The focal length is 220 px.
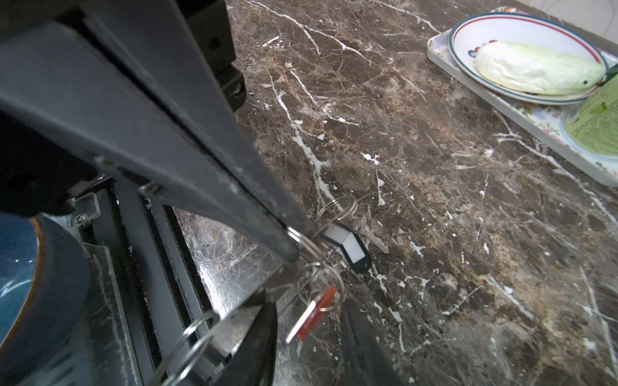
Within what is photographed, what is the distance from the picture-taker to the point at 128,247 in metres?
0.222

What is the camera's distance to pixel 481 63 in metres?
0.293

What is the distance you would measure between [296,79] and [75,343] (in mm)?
362

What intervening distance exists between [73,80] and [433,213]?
26.2cm

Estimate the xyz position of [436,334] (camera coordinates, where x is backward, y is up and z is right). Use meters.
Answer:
(-0.181, -0.113, 0.107)

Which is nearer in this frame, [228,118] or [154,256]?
[228,118]

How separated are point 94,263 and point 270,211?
0.245 metres

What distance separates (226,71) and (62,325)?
20.9cm

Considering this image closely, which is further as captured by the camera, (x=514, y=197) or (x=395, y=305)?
(x=514, y=197)

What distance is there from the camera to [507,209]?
0.754 ft

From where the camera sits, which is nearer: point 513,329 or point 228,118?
point 228,118

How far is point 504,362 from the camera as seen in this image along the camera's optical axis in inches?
6.76

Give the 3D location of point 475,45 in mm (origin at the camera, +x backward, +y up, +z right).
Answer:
(-345, 217, 266)

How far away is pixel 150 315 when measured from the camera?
19.3cm

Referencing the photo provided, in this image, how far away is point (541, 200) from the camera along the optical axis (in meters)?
0.234

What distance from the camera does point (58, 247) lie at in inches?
6.24

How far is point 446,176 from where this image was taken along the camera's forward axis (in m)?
0.250
